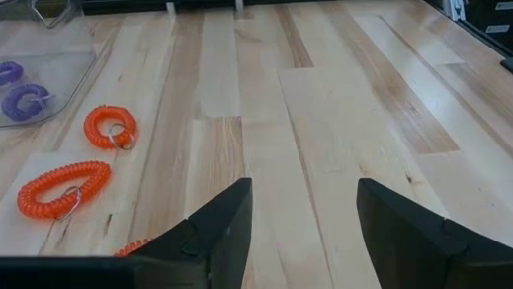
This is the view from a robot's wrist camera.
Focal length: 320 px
Along the approach axis only, how far from the fingertips to the red spring keychain at (121, 141)?
a) 29 centimetres
b) 15 centimetres
b
In this wrist-cam shot, is the purple keychain at (20, 115) right of the fingers?
a) Yes
b) No
b
In the left-right direction, how far is the red spring keychain at (121, 141) from the fingers?
a) right 14 centimetres
b) left 14 centimetres
b
How far is the purple keychain at (20, 115) in front of your fingers, counting only the direction they point?
a) 31 centimetres
b) 19 centimetres
b
